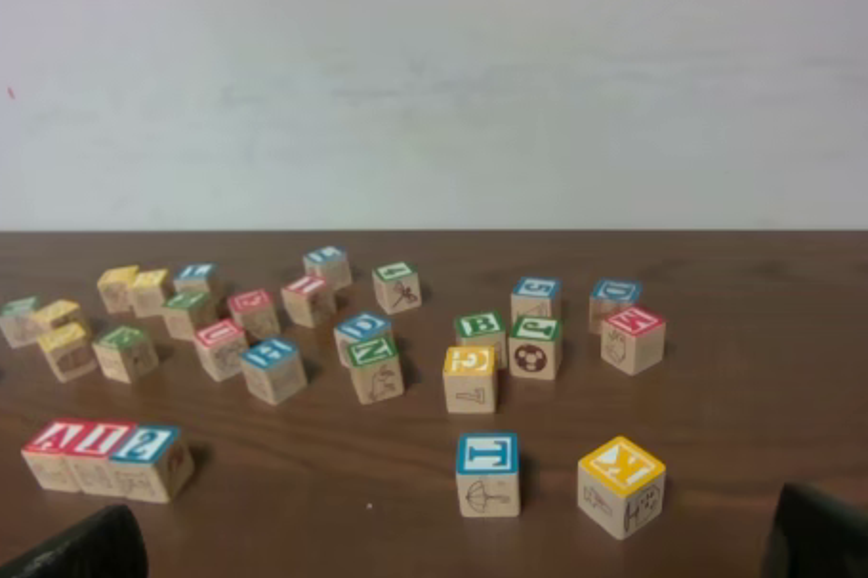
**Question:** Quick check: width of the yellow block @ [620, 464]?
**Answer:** 26 mm.

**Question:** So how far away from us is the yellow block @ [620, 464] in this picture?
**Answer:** 296 mm.

